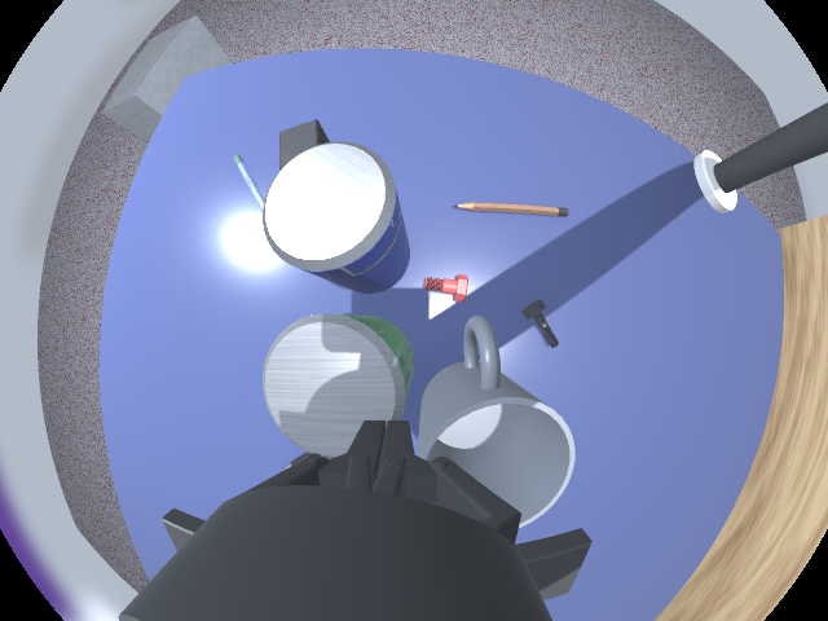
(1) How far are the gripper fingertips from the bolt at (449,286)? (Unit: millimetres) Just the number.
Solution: 128
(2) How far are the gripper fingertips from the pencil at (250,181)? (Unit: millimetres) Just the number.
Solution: 265
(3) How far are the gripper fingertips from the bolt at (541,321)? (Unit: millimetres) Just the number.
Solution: 156
